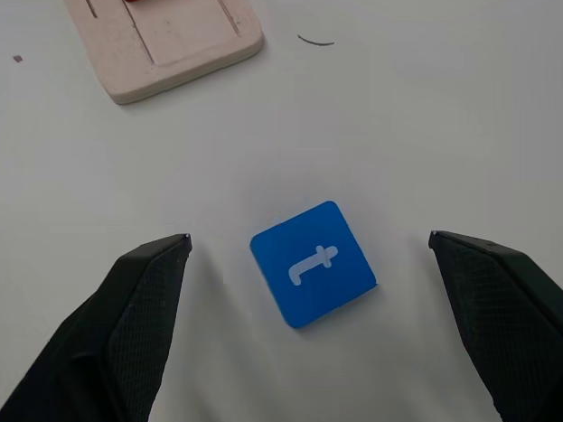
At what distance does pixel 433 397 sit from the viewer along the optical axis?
112mm

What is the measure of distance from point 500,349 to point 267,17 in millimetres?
135

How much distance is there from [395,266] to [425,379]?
37 millimetres

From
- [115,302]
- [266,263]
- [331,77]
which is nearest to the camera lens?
[115,302]

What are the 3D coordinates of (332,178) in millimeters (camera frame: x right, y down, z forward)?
(18, -12, 128)

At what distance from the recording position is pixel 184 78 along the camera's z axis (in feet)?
0.42

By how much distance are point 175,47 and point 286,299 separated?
10.0 centimetres

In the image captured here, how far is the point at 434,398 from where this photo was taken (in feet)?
0.37

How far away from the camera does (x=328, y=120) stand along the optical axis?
135 mm

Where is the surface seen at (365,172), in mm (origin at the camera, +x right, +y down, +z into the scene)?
(31, -14, 130)

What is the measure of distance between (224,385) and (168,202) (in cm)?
6.1

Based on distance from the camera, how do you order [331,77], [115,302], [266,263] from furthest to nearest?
[331,77] → [266,263] → [115,302]

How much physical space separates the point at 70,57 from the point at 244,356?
4.86 inches

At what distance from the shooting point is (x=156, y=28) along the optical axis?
132 millimetres

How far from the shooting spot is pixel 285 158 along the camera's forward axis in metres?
0.13

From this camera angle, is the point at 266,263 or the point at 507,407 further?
the point at 266,263

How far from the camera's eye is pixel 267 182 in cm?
12.5

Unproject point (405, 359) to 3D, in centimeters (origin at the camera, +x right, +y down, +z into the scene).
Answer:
(4.0, 4.8, 11.4)

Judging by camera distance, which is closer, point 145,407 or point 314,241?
point 145,407

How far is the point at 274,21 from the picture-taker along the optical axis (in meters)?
0.14

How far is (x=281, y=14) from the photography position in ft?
0.47

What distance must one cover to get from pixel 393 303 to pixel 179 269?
7.0cm

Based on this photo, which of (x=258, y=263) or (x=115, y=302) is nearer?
(x=115, y=302)
